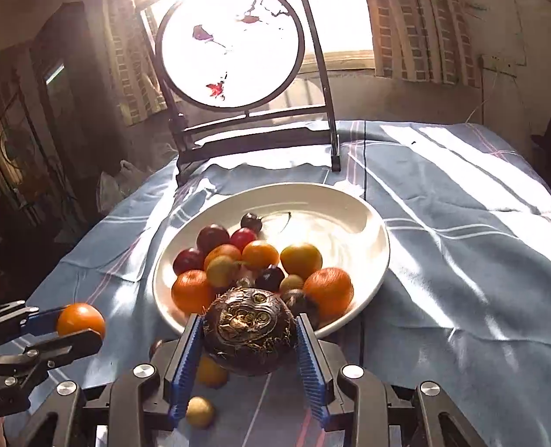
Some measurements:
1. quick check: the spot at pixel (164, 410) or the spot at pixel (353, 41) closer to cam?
The spot at pixel (164, 410) is in front.
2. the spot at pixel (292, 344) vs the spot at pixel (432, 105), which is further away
The spot at pixel (432, 105) is farther.
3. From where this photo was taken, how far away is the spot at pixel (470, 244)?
It's roughly 25.9 centimeters from the lens.
